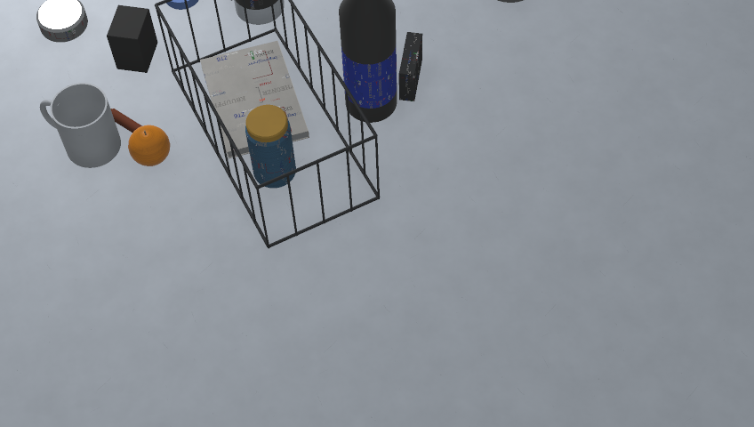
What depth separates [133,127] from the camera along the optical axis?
2.093 meters

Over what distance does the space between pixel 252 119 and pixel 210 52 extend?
30.7cm

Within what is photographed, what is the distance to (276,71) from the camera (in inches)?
84.51

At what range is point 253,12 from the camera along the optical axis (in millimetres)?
2200

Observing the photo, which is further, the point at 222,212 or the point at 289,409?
the point at 222,212

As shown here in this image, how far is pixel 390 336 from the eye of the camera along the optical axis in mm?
1897

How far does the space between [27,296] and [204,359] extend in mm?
305

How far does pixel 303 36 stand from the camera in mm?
2211

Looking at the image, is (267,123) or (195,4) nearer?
(267,123)

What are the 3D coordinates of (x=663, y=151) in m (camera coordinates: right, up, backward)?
(0.473, 0.102, -2.064)

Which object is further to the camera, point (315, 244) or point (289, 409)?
point (315, 244)

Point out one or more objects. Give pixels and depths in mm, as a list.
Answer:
- can [61,20]: 2199 mm
- book [250,89]: 2128 mm

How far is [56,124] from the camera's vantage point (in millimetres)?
1993

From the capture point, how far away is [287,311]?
192.3 centimetres

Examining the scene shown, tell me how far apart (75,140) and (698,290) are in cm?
101.0

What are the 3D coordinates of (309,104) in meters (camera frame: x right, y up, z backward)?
(-0.114, 0.185, -2.132)

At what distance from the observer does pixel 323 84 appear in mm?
2062

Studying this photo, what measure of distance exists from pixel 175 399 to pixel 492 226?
22.19 inches
